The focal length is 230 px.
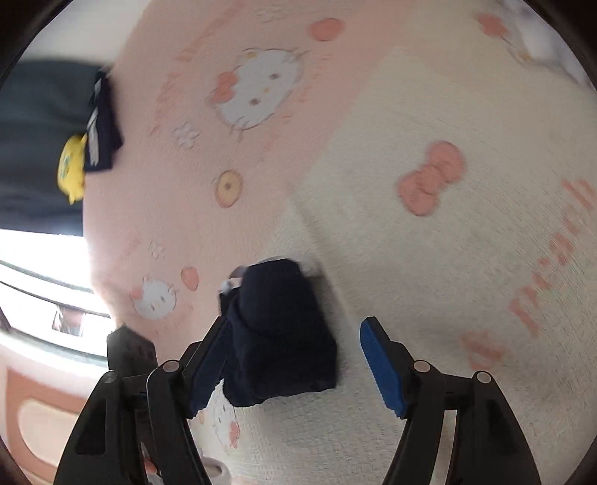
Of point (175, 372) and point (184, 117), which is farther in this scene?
point (184, 117)

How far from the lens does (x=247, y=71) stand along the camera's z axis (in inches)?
13.14

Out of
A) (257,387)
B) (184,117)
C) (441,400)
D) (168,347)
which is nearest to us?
(441,400)

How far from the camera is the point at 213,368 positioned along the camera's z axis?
3.43 inches

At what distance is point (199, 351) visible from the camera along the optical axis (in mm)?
84

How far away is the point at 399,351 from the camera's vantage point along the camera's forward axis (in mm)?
86

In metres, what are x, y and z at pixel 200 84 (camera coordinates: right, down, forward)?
(-0.196, -0.347, 0.339)

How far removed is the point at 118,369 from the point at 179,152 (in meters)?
0.393

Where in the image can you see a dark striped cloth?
(100,134)

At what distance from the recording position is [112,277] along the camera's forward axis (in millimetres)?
485

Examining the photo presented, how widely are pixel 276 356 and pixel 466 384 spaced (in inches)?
5.78

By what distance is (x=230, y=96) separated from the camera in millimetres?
342

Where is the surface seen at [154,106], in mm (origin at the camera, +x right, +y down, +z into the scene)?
(-300, -312, 337)

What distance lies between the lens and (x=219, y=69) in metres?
0.334

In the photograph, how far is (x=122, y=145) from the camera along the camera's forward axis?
362 millimetres

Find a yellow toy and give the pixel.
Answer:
(71, 168)

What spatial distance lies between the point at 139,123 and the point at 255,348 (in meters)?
0.501

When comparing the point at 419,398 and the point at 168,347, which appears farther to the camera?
the point at 168,347

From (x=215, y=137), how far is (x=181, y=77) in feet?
0.617
